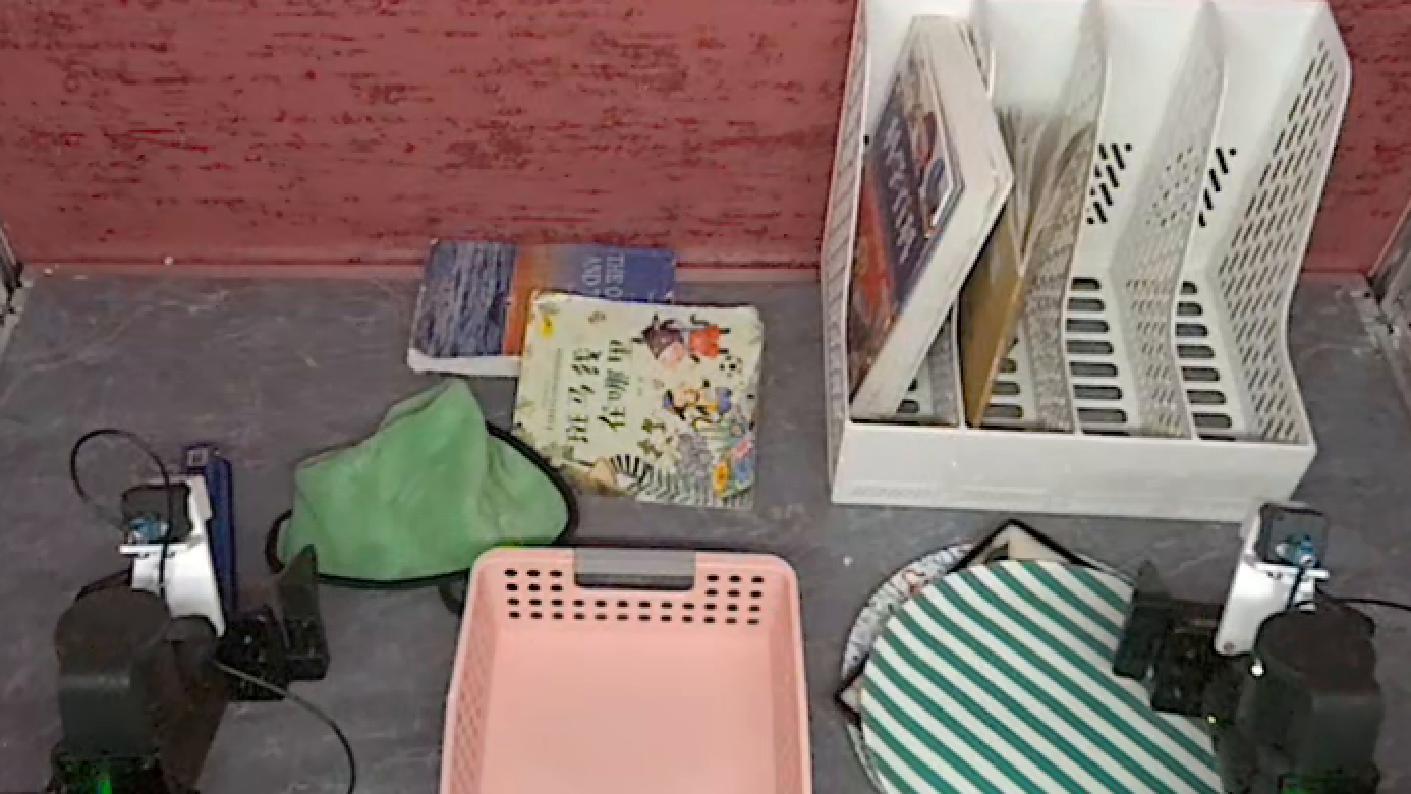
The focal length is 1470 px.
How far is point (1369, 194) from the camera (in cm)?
120.3
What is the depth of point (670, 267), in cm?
123.1
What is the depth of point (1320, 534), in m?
0.81
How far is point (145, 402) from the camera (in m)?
1.14
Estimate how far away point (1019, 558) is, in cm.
103.4
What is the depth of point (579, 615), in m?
1.00
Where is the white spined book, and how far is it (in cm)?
(939, 184), 95.5 cm
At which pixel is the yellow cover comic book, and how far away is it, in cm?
(1025, 261), 92.2 cm
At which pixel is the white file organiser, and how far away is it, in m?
(1078, 251), 1.052 m
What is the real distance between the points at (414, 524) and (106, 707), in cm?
34.2
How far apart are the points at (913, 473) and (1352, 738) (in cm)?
38.6
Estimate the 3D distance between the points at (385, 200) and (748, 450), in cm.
37.4
